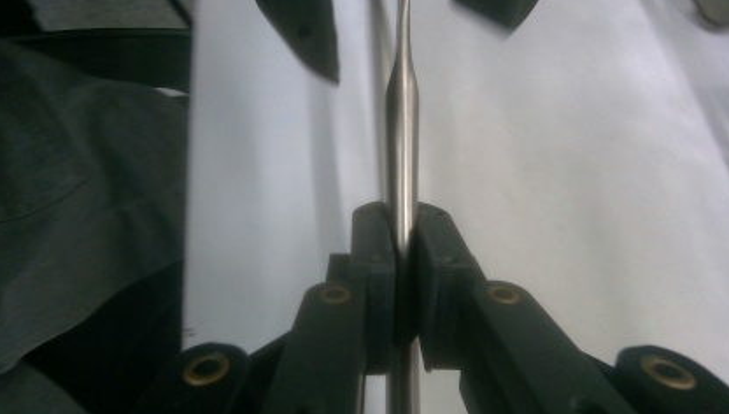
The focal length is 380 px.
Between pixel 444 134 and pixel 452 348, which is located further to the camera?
pixel 444 134

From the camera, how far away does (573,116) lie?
0.166 meters

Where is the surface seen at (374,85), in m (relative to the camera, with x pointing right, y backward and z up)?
(0.004, -0.163, 0.052)

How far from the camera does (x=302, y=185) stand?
0.146m

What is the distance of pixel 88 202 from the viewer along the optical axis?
178 millimetres

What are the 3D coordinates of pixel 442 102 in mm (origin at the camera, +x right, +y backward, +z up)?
(33, -163, 45)

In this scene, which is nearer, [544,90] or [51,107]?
[544,90]

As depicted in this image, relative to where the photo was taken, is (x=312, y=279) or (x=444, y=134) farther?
(x=444, y=134)

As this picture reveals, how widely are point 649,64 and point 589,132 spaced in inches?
2.11

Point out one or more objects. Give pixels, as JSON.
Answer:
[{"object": "metal rod", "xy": [400, 109]}]

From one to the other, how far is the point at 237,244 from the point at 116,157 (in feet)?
0.366

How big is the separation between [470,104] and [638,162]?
0.248ft

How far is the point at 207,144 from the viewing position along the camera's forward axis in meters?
0.148

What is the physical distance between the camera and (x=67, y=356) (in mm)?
161

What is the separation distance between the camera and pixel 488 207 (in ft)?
0.488

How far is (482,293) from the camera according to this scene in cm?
6.9

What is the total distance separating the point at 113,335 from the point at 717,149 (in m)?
0.277

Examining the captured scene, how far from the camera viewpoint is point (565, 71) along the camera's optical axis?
0.174m
